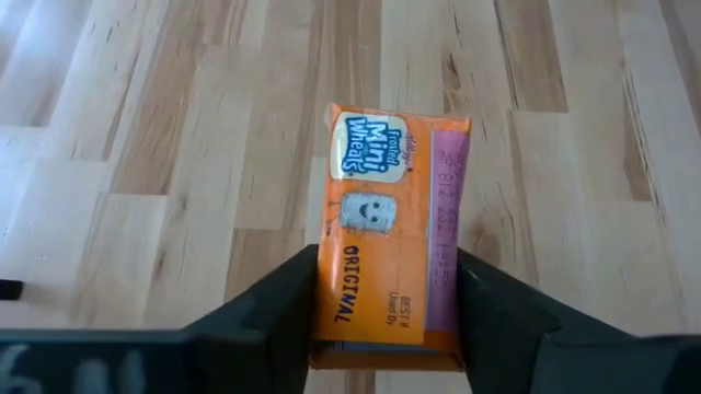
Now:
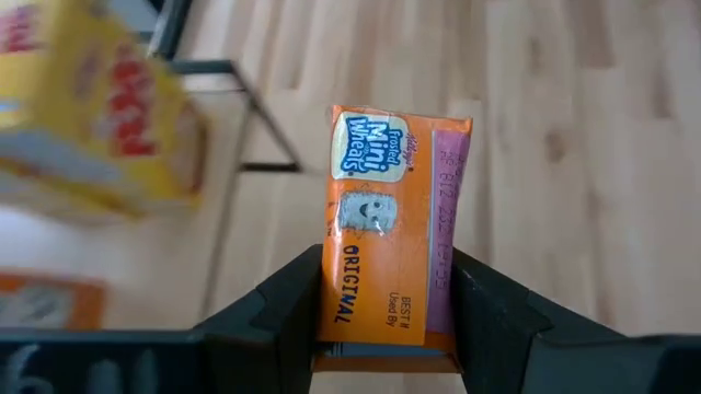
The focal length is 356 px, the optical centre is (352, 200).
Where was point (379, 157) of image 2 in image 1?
moved
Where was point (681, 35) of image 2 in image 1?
[651, 64]
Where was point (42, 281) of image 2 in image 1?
out of view
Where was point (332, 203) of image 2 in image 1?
moved
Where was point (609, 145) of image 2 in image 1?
[566, 238]
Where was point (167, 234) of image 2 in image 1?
out of view
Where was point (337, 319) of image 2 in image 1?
moved
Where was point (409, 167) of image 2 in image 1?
moved
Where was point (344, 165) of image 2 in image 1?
moved
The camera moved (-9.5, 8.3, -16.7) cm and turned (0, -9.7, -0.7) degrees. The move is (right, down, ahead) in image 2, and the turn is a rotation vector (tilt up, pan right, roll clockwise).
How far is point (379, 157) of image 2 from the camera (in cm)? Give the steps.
Match in image 1: it moved, so can't triangulate
Depth by eye ≈ 9.6 cm
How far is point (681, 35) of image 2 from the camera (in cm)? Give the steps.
Match in image 1: (651, 64)
Lens distortion: small
Without the rotation = (651, 64) rotated by (0, 9.7, 0.7) degrees = (774, 44)
Shift in x = 774 − 681 = 93 px
Pixels from centre = 774 − 352 = 422 px
Depth = (focal length × move right − pixels from centre × move ahead) / shift = (356 × (-9.5) − 422 × (-16.7)) / 93 = (-3382 − (-7047.4)) / 93 = 3665.4 / 93 = 39.4 cm
